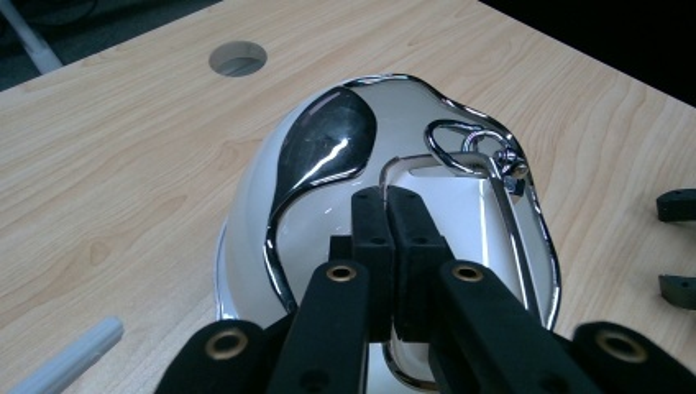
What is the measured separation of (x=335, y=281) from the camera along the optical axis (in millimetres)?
70

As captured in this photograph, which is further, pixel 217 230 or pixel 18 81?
pixel 18 81

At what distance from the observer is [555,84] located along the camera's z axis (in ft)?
1.03

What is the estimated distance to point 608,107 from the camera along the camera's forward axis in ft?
0.99

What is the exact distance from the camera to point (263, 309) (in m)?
0.08

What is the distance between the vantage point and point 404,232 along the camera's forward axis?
8.5cm

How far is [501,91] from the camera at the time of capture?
0.31 meters

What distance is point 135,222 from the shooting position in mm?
221

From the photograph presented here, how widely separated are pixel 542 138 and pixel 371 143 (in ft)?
0.73

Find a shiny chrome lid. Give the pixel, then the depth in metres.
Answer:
(330,140), 0.109 metres

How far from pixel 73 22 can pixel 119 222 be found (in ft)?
5.40

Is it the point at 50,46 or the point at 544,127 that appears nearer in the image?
the point at 544,127

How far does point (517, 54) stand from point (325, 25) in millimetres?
185

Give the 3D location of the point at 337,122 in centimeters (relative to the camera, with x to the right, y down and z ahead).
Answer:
(-0.3, -2.4, 11.3)

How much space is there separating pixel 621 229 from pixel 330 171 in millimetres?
232

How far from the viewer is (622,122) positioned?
11.51 inches

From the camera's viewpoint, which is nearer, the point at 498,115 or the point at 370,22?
the point at 498,115

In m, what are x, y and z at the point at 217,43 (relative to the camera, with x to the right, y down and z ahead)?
(-0.118, -0.139, 0.320)
